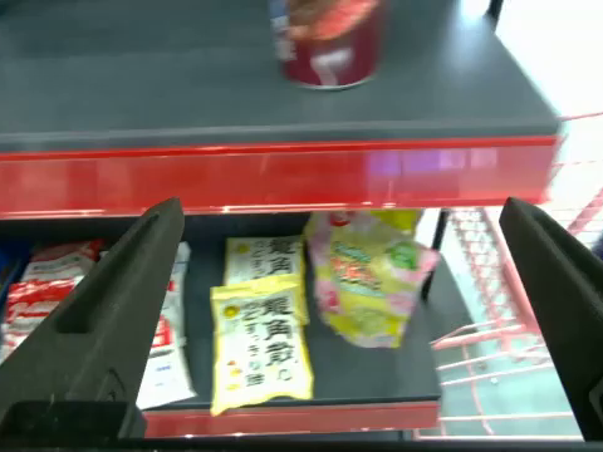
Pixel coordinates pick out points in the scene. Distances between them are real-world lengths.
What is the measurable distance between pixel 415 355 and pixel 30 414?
1.762 feet

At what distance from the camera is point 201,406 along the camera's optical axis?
511mm

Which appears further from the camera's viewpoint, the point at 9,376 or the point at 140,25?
the point at 140,25

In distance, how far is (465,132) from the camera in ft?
0.671

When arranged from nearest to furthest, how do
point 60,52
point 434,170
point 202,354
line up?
point 434,170
point 60,52
point 202,354

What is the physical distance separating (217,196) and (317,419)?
39.7 centimetres

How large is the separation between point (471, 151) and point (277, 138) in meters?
0.099

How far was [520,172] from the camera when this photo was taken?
21.0cm

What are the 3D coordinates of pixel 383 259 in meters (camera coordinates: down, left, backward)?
(0.037, -0.092, -0.460)

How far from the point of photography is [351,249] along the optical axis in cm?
48.2

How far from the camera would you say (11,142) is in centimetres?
21.7

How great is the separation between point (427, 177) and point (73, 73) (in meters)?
0.245

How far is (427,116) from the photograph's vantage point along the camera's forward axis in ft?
0.698

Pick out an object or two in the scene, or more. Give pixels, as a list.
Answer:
- red wire cart (488, 342)

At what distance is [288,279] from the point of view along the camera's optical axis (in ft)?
1.995

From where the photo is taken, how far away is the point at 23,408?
0.205 feet

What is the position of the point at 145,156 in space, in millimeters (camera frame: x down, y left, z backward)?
(-36, 81, -213)

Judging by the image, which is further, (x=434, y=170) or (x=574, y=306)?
(x=434, y=170)
